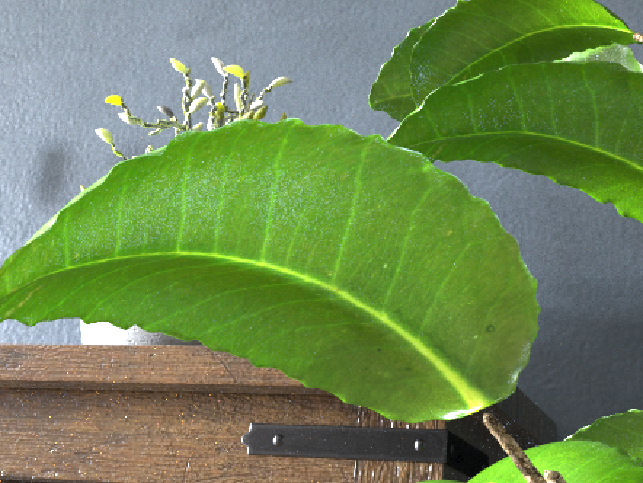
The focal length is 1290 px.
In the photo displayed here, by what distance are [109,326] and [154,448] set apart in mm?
192

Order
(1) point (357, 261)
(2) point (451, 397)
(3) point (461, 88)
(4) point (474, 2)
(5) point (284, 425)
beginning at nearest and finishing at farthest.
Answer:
(1) point (357, 261) → (2) point (451, 397) → (3) point (461, 88) → (4) point (474, 2) → (5) point (284, 425)

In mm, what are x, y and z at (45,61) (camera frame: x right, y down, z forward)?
(-439, -286, 2034)

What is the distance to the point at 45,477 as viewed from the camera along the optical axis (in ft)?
4.41

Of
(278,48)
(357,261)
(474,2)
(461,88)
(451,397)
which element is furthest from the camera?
(278,48)

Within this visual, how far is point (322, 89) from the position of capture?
1855mm

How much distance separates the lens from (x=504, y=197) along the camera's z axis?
5.64ft

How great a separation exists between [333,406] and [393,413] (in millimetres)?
650

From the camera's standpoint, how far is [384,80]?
1192mm

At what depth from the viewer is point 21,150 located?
2000 millimetres

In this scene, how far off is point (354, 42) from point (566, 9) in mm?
849

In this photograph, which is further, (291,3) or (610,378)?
(291,3)

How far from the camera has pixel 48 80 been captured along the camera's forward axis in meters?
2.02

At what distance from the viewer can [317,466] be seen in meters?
1.25

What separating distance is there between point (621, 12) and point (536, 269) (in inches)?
14.7

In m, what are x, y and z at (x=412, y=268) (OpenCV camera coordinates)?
(0.04, 0.01, 0.56)

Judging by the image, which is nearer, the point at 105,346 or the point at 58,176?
the point at 105,346

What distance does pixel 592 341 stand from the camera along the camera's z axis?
1627mm

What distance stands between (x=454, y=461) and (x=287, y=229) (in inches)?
30.0

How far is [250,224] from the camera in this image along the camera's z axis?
1.68 ft

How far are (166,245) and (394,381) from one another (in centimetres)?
16

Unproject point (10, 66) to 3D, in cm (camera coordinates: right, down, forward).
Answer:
(-50, -28, 205)

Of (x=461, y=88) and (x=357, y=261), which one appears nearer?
(x=357, y=261)
